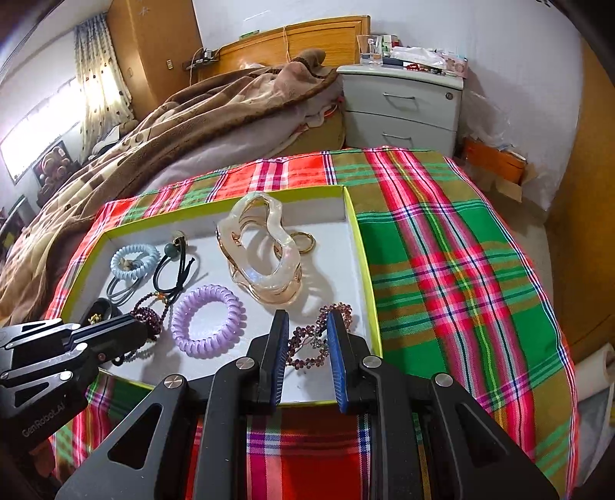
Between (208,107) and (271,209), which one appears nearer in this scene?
(271,209)

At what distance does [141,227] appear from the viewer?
203 mm

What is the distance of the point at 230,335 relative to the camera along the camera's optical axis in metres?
0.137

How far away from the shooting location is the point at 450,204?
0.192m

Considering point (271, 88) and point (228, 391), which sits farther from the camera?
point (271, 88)

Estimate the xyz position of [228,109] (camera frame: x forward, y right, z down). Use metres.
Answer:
(0.510, -0.204, -0.392)

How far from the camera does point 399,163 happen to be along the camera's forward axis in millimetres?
247

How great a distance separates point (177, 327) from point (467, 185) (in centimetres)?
30.4

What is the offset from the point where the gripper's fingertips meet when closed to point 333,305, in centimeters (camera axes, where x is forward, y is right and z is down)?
(1.5, 1.6, -0.7)

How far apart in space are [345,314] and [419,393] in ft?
0.247

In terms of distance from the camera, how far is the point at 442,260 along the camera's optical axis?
0.509ft

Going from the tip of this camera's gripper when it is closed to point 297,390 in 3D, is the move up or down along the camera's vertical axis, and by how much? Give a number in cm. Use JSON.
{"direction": "down", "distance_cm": 3.6}

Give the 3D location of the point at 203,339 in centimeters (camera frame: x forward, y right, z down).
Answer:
(14.2, -6.8, 5.4)

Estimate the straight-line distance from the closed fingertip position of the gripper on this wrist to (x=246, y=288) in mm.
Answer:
48

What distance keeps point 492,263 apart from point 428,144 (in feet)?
2.082

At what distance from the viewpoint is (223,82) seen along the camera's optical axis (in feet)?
3.165

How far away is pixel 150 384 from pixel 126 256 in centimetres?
15.8

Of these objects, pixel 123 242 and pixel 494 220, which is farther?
pixel 123 242

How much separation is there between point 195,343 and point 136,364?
0.061 m

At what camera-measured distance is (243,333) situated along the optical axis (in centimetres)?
14.2

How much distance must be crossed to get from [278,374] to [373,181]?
0.209 m

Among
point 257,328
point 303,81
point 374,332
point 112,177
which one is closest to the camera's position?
point 374,332

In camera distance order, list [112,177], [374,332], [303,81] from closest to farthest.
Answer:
[374,332] → [112,177] → [303,81]

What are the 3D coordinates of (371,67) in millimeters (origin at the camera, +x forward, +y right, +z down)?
(539, 205, -592)

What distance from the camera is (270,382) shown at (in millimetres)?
71

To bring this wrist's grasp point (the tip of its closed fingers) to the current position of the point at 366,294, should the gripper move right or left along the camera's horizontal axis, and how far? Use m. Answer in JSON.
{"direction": "right", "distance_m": 0.031}

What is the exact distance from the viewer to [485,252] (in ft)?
0.494
